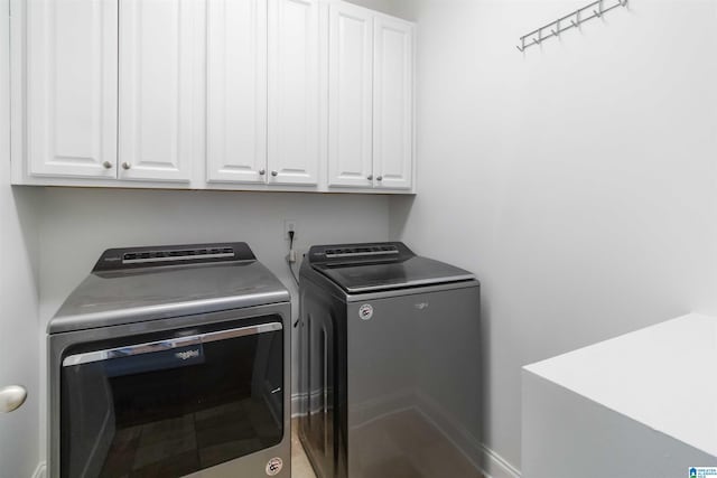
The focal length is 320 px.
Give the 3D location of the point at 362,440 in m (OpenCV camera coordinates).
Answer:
(0.02, 0.80, 1.26)

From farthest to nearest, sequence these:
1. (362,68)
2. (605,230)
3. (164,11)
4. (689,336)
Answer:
(362,68)
(164,11)
(605,230)
(689,336)

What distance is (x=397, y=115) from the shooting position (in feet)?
6.24

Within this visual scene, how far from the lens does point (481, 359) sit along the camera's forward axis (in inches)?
60.5

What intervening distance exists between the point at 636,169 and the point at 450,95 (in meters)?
0.97

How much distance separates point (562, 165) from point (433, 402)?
1.11 metres

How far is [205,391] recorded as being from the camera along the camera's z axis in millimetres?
1090

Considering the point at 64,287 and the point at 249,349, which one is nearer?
the point at 249,349

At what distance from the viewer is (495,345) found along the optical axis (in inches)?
59.4

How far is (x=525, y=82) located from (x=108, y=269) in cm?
200

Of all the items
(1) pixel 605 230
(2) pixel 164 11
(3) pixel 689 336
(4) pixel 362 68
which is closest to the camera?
(3) pixel 689 336

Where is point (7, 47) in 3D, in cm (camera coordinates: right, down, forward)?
(-122, -67, 111)

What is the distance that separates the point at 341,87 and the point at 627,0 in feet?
3.91

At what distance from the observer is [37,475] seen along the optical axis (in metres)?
1.41

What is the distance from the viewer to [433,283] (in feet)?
4.60

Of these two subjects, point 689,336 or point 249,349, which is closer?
point 689,336

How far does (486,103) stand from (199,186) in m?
1.40

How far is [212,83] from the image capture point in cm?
144

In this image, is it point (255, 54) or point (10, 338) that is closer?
point (10, 338)

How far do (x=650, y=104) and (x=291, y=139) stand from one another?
54.9 inches

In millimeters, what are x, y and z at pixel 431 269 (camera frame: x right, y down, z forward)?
(369, 152, 1597)

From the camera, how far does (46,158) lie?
1.18m

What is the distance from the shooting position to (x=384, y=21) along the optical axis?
1825 mm
